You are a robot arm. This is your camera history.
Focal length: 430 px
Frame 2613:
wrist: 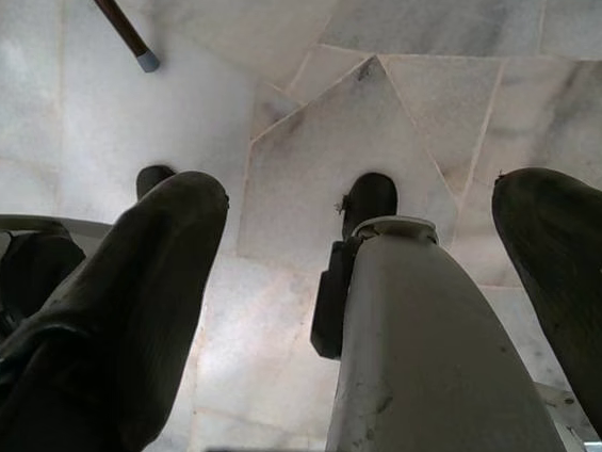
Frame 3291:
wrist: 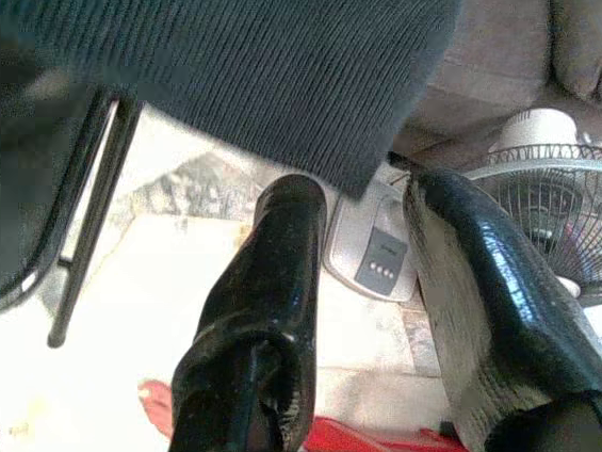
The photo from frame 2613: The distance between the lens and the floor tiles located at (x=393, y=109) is fifty-eight centimetres.
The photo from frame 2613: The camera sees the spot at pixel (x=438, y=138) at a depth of fifty-nine centimetres.
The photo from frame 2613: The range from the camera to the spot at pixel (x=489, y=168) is fifty-nine centimetres.
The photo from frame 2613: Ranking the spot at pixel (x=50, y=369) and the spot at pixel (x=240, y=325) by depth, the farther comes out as the spot at pixel (x=240, y=325).
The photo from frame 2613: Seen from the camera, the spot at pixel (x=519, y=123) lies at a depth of fifty-eight centimetres.
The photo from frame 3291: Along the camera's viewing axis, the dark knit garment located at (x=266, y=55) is nine centimetres out.
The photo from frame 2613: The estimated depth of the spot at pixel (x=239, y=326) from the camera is sixty-five centimetres.
